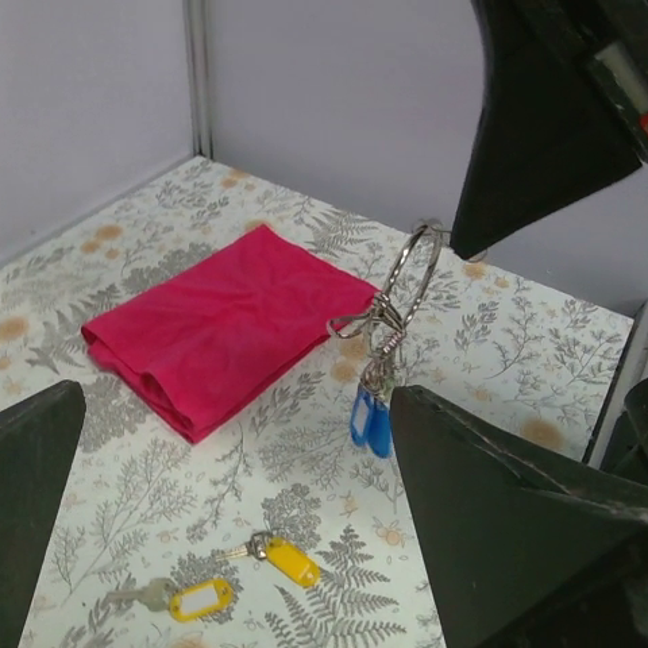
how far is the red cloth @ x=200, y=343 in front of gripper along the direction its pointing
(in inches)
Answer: Approx. 10.7 inches
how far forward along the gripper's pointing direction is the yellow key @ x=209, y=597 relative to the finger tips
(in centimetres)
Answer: Approx. 2.0 centimetres
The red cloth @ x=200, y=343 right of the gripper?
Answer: No
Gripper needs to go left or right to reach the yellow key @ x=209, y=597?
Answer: Left
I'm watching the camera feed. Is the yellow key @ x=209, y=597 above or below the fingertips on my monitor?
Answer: Below
